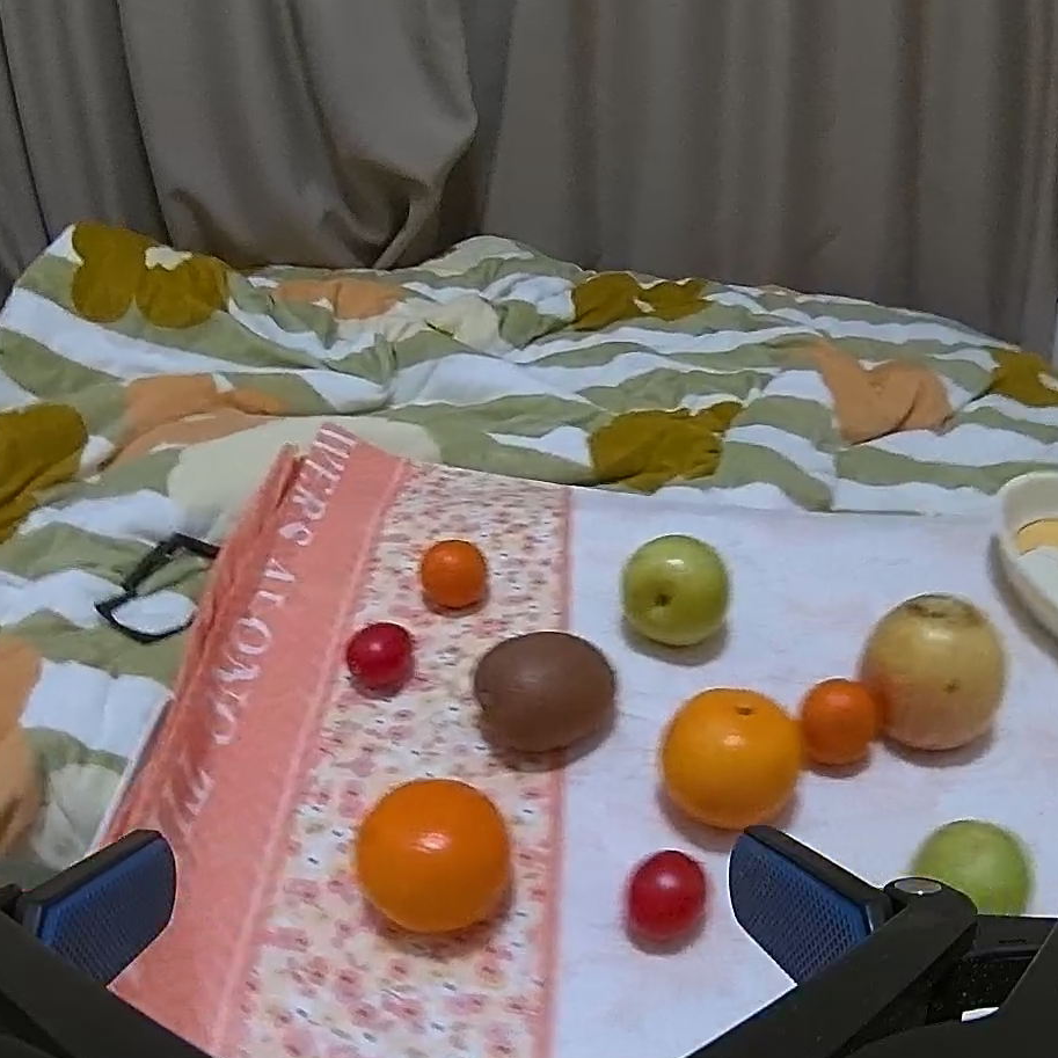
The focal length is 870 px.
Which is at less depth: the kiwi at <545, 692> or the green fruit at <976, 859>? Answer in a sentence. -> I'd say the green fruit.
Let's figure out how wide the kiwi at <545, 692> is. Tell me briefly. -> Looks like 6.0cm.
Between the kiwi at <545, 692> and the green fruit at <976, 859>, how far is it? Answer in a sentence. -> I'd say 18.5cm.
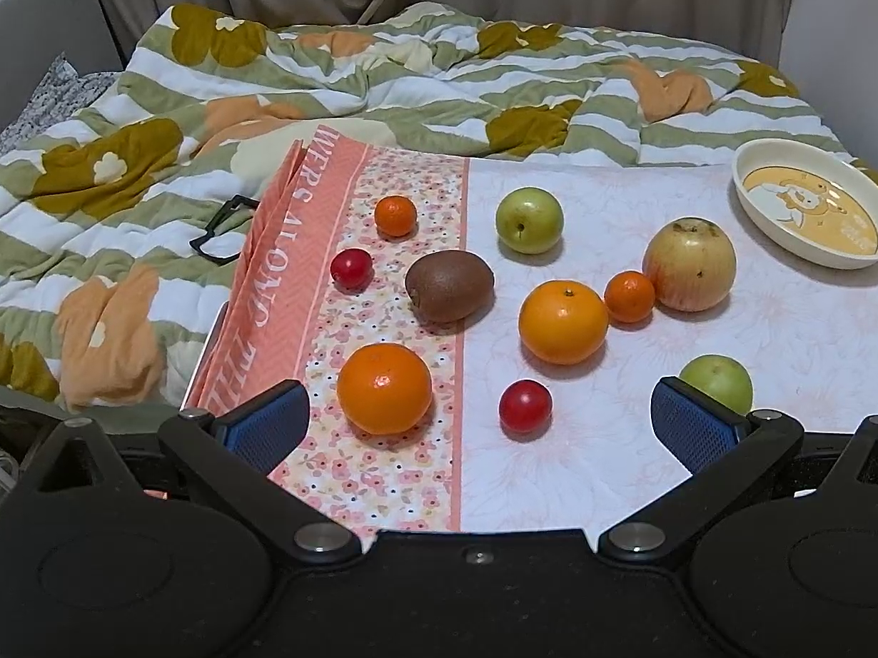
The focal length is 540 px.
Which is at less depth: the green-striped quilt at <61, 282> or the green fruit at <715, 375>? Answer in a sentence. -> I'd say the green fruit.
Between the green fruit at <715, 375> and the cream plate at <810, 201>, how far is it? Answer in a sentence. -> I'd say 31.8cm.
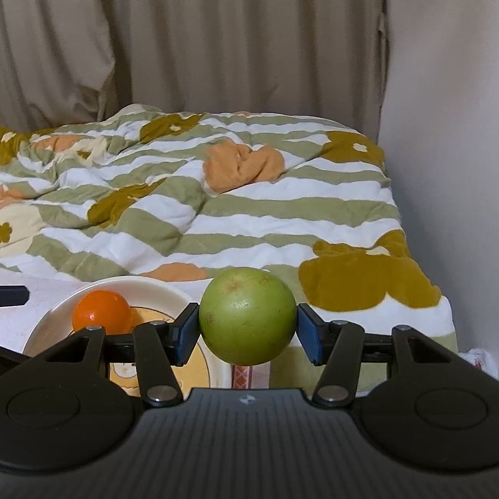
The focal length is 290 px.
Which is at less depth: the green fruit at <247, 310> or the orange at <106, 309>? Answer in a sentence. -> I'd say the green fruit.
Between the plate at <154, 300> and the orange at <106, 309>, how far is it? Answer in a sentence. -> I'd say 5.0cm.
